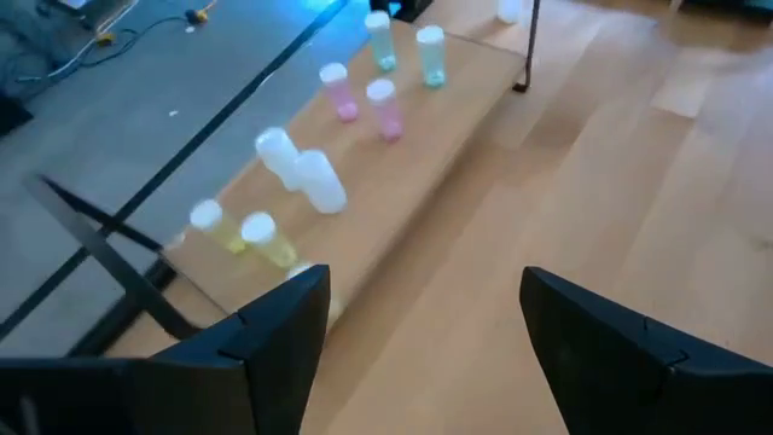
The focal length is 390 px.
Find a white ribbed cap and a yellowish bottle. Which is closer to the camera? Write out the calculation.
White ribbed cap: at (377, 19), depth ≈ 41.9 cm
Yellowish bottle: at (210, 221), depth ≈ 32.8 cm
Comparison: 32.8 < 41.9
Closer to the camera: yellowish bottle
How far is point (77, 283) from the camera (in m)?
1.51
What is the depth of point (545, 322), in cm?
9.2
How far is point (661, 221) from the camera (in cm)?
36.4
